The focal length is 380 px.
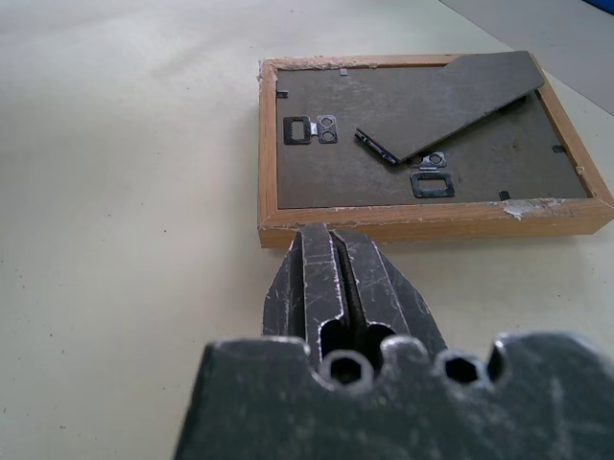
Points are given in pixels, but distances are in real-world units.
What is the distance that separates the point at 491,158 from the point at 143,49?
23.3cm

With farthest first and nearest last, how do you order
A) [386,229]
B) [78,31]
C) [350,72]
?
1. [78,31]
2. [350,72]
3. [386,229]

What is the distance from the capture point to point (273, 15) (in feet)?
0.92

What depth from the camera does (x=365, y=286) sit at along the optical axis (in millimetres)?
68

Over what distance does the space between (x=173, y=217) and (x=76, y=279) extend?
0.05 meters

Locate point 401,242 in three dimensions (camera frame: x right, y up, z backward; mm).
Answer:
(46, -6, -175)

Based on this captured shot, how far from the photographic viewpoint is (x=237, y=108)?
230 millimetres

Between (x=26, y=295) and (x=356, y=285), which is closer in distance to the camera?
(x=356, y=285)

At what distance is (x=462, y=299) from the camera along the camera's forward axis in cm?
16.3

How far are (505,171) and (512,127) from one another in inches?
1.24

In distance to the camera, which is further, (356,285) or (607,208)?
(607,208)

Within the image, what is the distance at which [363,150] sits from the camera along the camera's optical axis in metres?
0.17

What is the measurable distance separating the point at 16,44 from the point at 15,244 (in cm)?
17.2

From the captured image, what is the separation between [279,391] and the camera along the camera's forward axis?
4.5cm

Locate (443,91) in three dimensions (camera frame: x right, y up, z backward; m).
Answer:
(0.073, 0.071, -0.193)

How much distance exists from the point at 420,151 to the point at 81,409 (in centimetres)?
17.1

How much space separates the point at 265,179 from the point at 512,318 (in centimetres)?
12.2

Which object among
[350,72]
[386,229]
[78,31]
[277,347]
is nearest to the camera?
[277,347]

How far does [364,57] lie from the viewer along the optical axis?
0.708 feet

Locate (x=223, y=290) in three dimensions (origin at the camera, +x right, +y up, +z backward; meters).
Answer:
(-0.034, -0.027, -0.165)

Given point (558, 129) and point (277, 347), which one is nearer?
point (277, 347)

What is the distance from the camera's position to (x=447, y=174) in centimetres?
16.4

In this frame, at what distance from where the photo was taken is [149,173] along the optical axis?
198 millimetres
